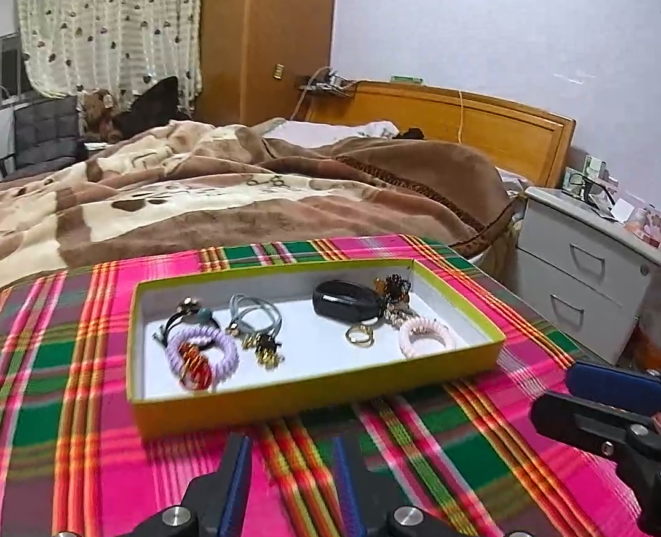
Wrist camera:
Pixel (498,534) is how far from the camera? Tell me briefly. The distance from the camera to pixel (498,534) is 6.2 inches.
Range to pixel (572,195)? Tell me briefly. The image puts pixel (572,195) at a depth of 39.5 inches.
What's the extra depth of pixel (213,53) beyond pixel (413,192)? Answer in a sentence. Pixel (213,53) is farther from the camera than pixel (413,192) by 42.7 inches.
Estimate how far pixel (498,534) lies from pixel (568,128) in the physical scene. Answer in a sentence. The vector from pixel (568,128) to pixel (498,534) has a length of 52.7 inches.
